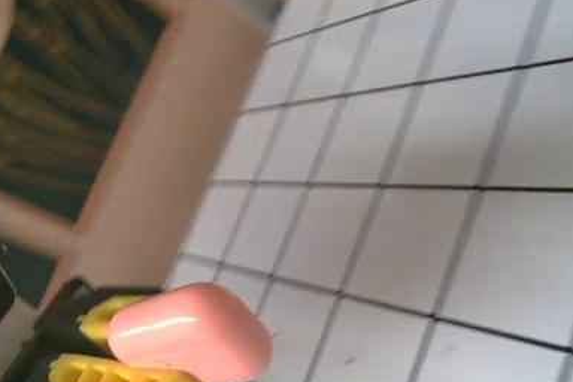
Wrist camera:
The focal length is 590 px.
the pink earbud near (199,330) long side	2.2 in
the tile near (523,273) depth	14.8 in
point-to-point distance the tile near (523,273)–the pink earbud near (199,330)	10.2 in
